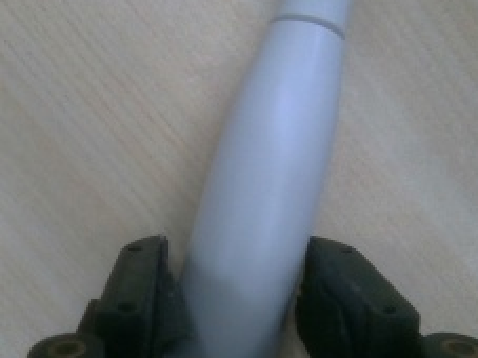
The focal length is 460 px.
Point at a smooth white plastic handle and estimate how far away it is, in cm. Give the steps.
Location: (253, 224)
Endpoints: (195, 230), (301, 258)
Apparent size = √((301 - 195)² + (258 - 230)²) = 110 px
True size ≈ 2.1 cm
Depth = focal length · true size / apparent size = 460 · 2.1 / 110 = 8.8 cm
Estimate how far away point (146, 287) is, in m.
0.077
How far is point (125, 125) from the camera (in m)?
0.115
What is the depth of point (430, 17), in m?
0.110
